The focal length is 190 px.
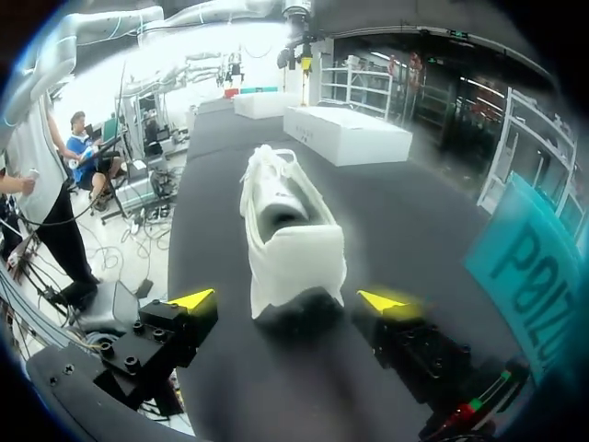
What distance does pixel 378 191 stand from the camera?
369 millimetres

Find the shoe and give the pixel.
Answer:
(283,235)

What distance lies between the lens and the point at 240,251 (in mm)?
246

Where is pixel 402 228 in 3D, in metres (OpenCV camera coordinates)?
(0.187, 0.008, 0.279)

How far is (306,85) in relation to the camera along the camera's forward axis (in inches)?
153.88

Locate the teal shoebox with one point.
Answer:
(537, 266)

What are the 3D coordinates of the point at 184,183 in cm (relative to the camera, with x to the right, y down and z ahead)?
(-23.6, -9.1, 39.2)

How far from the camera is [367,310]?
0.287 feet

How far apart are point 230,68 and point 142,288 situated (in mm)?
1821

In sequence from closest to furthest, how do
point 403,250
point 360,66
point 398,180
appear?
point 403,250
point 398,180
point 360,66

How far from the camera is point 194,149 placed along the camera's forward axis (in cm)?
58.3

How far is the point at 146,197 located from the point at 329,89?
4738mm

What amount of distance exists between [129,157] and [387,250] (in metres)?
2.204

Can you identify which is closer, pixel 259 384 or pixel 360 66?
pixel 259 384

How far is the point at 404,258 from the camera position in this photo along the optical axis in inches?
9.19

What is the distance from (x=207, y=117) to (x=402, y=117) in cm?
321.0

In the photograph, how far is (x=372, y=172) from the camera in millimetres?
434

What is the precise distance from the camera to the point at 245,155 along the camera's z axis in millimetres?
504

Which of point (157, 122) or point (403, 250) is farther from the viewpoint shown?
point (157, 122)
